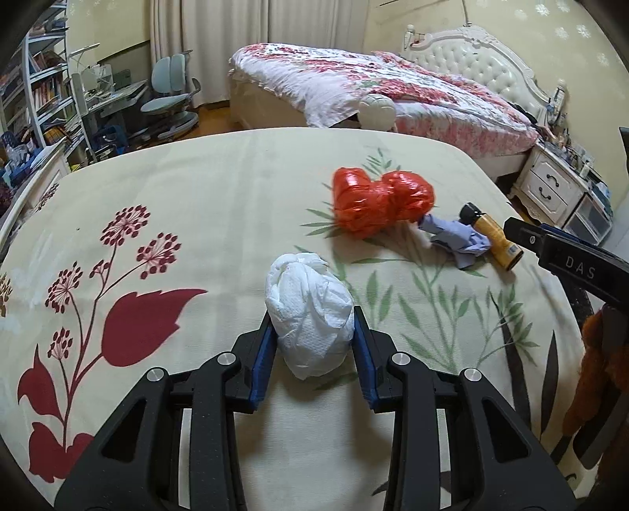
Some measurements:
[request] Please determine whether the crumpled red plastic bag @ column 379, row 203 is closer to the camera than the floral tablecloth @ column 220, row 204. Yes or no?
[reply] yes
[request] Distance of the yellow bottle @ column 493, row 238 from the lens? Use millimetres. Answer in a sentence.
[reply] Measured from the camera, the yellow bottle @ column 493, row 238 is 162 mm away.
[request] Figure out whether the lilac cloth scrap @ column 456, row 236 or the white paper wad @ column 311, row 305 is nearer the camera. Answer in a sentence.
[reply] Out of the white paper wad @ column 311, row 305 and the lilac cloth scrap @ column 456, row 236, closest to the camera is the white paper wad.
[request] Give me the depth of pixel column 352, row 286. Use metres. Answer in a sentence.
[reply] In this image, the depth of pixel column 352, row 286 is roughly 0.146 m.
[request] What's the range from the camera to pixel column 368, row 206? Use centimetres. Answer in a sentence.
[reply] The camera sees pixel column 368, row 206 at a depth of 14.6 cm.
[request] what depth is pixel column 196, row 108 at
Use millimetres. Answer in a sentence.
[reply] From the lens, pixel column 196, row 108 is about 2128 mm away.
